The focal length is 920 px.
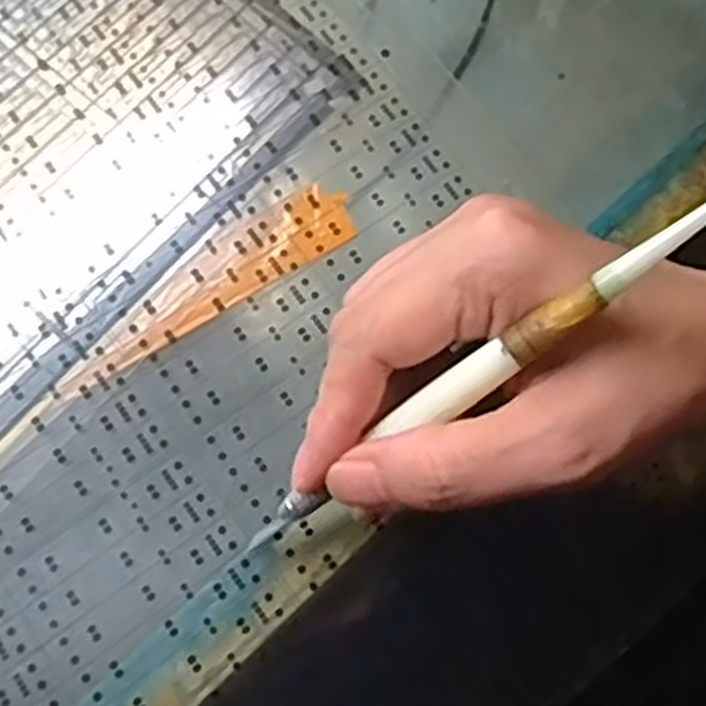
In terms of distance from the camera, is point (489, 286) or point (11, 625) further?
point (11, 625)

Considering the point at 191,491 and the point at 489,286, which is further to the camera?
the point at 191,491

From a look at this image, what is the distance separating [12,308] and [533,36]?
34.8 centimetres

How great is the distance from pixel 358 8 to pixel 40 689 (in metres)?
0.409

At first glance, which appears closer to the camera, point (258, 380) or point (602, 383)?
point (602, 383)

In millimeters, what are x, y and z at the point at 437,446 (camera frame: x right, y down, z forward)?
(20, 22, 219)

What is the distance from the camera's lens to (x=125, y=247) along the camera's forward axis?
0.904 feet

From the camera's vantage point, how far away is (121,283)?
0.273m

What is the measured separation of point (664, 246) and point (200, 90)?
15.9cm

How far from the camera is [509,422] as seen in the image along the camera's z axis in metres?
0.218

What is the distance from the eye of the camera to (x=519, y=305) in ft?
0.721

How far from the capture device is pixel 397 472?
0.220 m

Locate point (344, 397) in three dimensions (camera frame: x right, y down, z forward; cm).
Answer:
(-0.2, 1.1, 22.7)

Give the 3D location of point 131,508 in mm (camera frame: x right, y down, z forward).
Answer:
(-62, 43, 257)

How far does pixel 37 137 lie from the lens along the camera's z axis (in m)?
0.285

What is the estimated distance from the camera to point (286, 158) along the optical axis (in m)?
0.288

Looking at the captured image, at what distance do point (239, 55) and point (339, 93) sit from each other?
35 millimetres

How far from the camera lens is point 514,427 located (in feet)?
0.712

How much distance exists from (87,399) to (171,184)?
7.1 cm

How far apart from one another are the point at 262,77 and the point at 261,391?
0.341 feet

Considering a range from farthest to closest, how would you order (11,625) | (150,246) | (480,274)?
(150,246)
(11,625)
(480,274)

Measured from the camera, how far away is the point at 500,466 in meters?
0.215

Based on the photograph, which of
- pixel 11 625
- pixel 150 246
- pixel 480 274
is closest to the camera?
pixel 480 274
